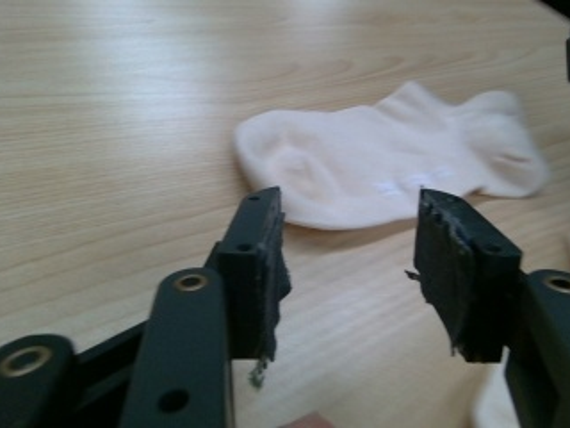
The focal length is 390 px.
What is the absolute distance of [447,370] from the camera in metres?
0.133

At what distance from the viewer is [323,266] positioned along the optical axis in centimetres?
15.1

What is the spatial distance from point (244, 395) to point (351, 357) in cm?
3.8

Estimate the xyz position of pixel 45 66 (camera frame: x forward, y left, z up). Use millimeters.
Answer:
(194, 116, 72)

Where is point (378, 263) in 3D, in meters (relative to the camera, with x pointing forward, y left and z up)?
(0.157, -0.039, -0.020)

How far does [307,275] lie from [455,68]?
23.8 centimetres

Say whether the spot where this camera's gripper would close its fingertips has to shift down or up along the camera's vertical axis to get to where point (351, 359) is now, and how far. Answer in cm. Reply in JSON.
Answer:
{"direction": "down", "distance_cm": 4.3}

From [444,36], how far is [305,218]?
0.883 ft

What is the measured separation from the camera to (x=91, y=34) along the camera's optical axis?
221 millimetres

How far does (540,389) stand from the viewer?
0.204ft

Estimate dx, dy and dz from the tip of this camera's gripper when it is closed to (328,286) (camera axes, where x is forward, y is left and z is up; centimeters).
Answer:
(3.4, 0.1, -2.1)

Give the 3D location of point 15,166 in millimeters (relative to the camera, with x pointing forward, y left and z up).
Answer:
(153, 103, 18)

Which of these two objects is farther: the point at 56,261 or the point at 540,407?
the point at 56,261

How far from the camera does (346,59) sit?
264 mm

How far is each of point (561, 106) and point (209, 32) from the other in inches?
10.90

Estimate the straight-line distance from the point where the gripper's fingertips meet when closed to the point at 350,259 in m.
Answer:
0.047

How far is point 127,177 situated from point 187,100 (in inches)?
2.37

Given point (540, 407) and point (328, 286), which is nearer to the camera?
point (540, 407)

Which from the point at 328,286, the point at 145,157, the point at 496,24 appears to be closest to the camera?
the point at 328,286

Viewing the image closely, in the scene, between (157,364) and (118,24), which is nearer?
(157,364)

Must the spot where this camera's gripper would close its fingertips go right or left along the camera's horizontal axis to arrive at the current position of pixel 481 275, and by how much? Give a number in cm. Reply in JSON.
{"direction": "right", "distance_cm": 1.9}

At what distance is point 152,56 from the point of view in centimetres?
21.9

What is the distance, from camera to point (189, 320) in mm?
63

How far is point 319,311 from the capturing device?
138 mm

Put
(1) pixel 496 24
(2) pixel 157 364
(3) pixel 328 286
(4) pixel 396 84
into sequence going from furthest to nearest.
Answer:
(1) pixel 496 24 > (4) pixel 396 84 > (3) pixel 328 286 > (2) pixel 157 364

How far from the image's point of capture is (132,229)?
0.477ft

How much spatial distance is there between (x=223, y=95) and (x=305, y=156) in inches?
2.31
